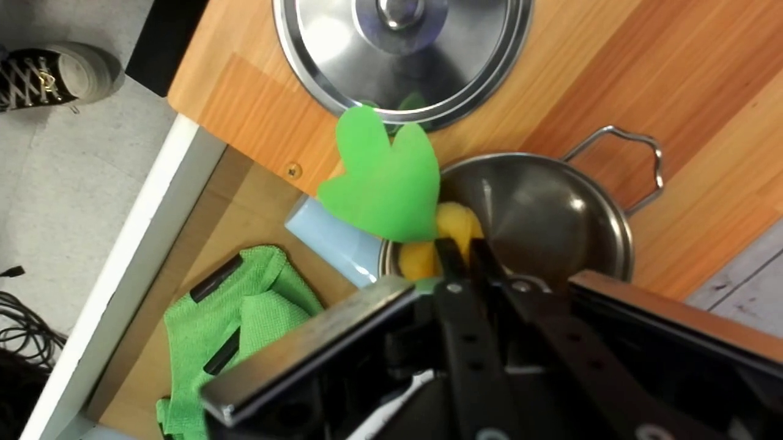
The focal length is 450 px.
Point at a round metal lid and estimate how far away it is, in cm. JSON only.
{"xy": [414, 57], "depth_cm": 17.8}
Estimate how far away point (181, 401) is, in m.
0.365
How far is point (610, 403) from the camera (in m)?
0.075
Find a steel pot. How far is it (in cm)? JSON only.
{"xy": [553, 219], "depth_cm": 17.8}
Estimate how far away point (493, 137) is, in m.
0.188
